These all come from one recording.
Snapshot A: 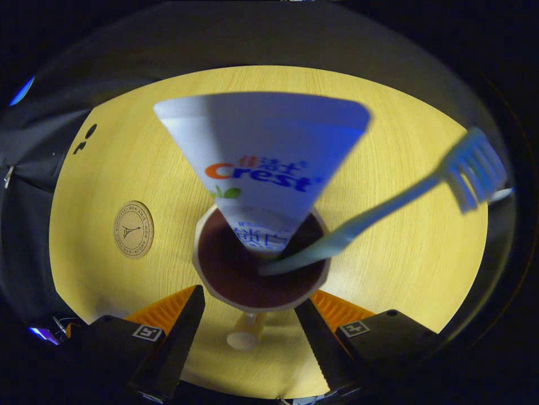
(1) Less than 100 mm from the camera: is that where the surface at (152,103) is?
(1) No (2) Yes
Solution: 1
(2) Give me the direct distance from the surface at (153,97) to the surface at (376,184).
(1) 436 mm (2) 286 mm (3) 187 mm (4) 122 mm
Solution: 1
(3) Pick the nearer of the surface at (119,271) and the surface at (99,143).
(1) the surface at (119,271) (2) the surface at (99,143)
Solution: 1
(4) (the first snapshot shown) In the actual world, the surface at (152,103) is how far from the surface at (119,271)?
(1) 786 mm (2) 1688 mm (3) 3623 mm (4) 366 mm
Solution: 4
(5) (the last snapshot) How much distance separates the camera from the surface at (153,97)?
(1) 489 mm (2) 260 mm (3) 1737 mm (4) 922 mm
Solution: 2
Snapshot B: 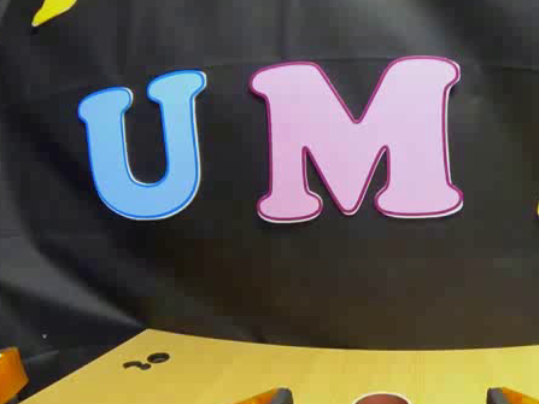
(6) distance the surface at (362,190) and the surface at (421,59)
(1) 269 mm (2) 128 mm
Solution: 1
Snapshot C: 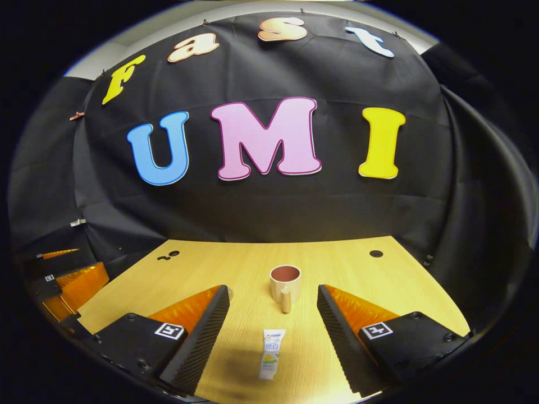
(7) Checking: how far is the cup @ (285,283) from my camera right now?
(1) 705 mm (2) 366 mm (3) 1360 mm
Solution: 2
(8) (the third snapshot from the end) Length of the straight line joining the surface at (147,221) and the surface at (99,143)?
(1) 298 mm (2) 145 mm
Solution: 1
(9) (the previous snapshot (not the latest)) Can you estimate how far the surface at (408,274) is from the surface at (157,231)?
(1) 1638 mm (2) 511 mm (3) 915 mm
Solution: 2
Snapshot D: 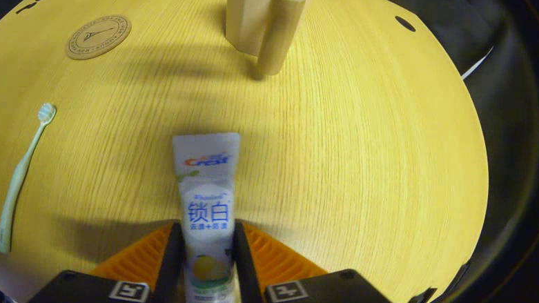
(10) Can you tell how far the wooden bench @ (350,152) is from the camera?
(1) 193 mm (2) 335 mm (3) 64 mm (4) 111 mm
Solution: 1
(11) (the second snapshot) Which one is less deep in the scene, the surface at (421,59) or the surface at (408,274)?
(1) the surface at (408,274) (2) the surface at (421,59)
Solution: 2
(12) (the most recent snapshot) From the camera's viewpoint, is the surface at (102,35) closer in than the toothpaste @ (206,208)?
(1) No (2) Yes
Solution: 1
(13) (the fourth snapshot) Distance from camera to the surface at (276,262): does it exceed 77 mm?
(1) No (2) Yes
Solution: 2
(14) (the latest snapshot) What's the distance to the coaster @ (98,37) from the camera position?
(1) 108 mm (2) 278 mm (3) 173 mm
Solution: 3
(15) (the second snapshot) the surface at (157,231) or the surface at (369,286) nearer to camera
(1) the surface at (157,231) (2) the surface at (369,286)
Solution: 2
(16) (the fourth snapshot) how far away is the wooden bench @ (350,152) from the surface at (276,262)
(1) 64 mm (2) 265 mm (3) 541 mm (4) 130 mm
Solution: 4
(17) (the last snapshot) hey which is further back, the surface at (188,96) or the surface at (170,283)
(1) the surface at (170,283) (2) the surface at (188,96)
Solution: 2
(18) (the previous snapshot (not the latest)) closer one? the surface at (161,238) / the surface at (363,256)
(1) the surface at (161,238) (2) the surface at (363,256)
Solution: 2
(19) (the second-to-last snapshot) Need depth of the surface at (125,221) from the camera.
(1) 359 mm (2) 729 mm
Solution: 2
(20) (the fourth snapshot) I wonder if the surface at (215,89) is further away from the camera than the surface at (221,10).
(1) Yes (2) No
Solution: 2
